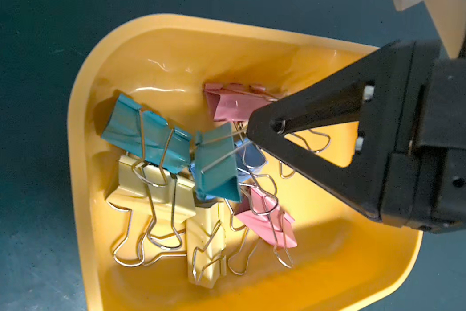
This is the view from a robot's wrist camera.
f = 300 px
How long is the yellow clip @ [205, 231] from one end to the other? (in centimeters) -> 5.2 cm
To grasp the teal binder clip @ [137, 130], what opening width is needed? (in centimeters) -> 2.7 cm
Length of the teal binder clip @ [137, 130] (longest side)? (in centimeters) -> 5.0 cm
The yellow clip @ [205, 231] is how far from the camera? (in centimeters) -> 19.4 cm
Does a 4 cm opening suffice to grasp the yellow clip @ [205, 231] across its width? True or false? -> true
Estimate how far the teal binder clip @ [137, 130] lies from the yellow clip @ [205, 231] in the physical scene. (in centimeters) -> 7.1 cm
